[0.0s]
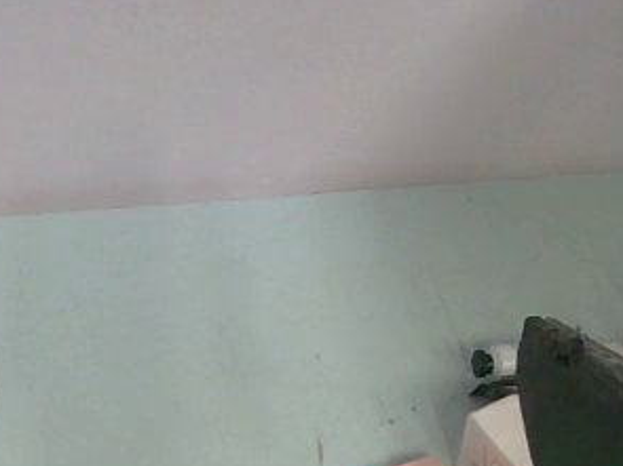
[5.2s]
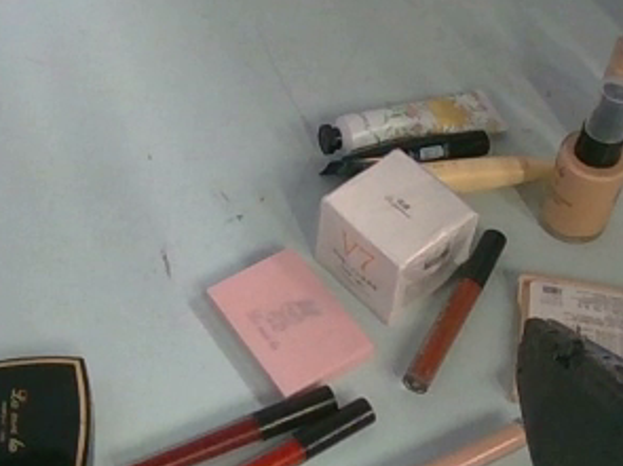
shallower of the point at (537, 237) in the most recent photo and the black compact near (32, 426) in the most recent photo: the black compact near (32, 426) in the most recent photo
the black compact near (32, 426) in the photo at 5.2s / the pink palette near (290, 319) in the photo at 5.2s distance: 13.2 cm
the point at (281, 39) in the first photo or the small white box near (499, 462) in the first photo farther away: the point at (281, 39) in the first photo
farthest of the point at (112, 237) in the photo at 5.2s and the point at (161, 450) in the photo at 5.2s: the point at (112, 237) in the photo at 5.2s
